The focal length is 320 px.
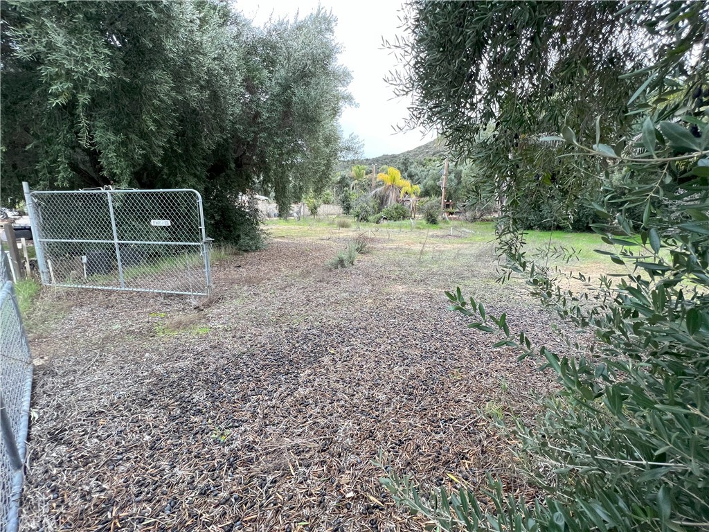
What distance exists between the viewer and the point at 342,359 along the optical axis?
2891mm

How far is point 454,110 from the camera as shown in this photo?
140 centimetres

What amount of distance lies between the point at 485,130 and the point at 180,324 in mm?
3728

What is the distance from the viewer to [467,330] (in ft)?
11.7

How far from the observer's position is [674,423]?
1.74 ft

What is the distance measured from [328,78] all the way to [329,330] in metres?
5.82

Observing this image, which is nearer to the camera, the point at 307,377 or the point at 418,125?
the point at 418,125

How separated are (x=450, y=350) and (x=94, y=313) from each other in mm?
4385

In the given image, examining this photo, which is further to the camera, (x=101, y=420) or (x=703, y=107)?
(x=101, y=420)

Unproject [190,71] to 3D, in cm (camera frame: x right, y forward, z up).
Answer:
(-258, 501, 307)

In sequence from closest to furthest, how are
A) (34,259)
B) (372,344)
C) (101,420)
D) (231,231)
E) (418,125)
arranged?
1. (418,125)
2. (101,420)
3. (372,344)
4. (34,259)
5. (231,231)

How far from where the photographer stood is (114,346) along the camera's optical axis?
316cm

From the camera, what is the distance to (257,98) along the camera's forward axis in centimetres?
690

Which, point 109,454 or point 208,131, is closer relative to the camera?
point 109,454

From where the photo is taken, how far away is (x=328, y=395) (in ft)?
7.72

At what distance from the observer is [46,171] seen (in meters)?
4.90

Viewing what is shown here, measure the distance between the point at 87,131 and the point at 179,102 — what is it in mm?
1581

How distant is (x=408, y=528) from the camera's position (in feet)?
4.62

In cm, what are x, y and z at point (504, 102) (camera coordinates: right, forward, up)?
(62, 131, 68)

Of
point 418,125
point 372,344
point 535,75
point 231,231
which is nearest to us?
point 535,75

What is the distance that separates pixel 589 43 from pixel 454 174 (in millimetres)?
957

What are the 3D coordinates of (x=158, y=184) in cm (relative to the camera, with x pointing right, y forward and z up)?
(-412, 671, 171)

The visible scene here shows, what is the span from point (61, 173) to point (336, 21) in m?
6.08
